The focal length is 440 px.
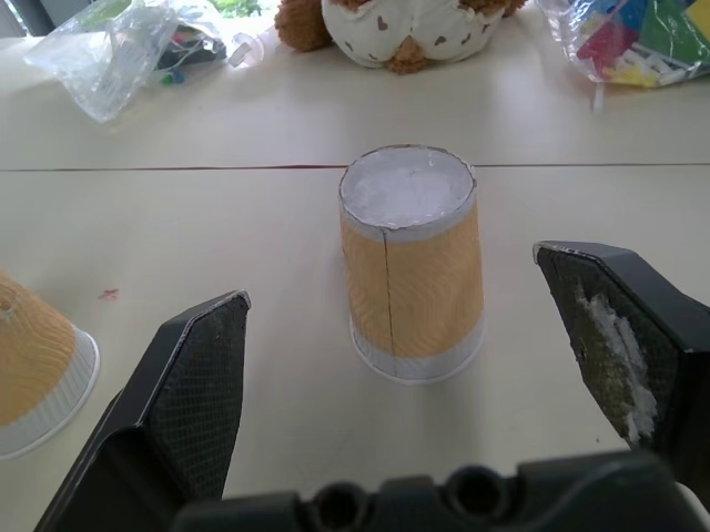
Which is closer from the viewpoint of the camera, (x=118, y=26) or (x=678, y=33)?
(x=678, y=33)

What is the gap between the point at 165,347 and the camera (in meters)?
0.070

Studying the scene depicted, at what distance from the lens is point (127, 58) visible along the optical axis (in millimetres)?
476

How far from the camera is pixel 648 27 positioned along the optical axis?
0.321m

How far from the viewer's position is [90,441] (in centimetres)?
5.8

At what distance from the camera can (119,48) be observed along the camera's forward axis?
19.33 inches

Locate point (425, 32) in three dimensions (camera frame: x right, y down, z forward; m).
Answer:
(0.066, -0.203, 0.377)

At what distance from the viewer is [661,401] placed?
0.201ft

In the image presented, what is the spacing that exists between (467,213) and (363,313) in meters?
0.057

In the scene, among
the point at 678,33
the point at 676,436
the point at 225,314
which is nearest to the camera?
the point at 676,436

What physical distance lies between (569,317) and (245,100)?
422 mm

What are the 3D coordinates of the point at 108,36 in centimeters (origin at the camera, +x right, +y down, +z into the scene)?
(-28.8, -27.6, 51.7)

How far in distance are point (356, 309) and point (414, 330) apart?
0.026 m

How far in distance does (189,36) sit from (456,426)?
1.642 ft

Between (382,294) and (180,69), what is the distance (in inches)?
16.94

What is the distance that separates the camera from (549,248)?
9.5cm

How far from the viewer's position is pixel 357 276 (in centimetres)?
16.6

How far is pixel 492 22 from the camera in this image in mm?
385

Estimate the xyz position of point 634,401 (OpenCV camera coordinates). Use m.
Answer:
(0.044, 0.021, 0.068)

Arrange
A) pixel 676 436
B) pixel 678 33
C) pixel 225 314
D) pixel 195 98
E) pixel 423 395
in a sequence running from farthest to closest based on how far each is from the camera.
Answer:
pixel 195 98
pixel 678 33
pixel 423 395
pixel 225 314
pixel 676 436

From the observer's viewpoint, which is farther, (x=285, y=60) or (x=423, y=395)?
(x=285, y=60)

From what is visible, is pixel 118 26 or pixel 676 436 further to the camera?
pixel 118 26
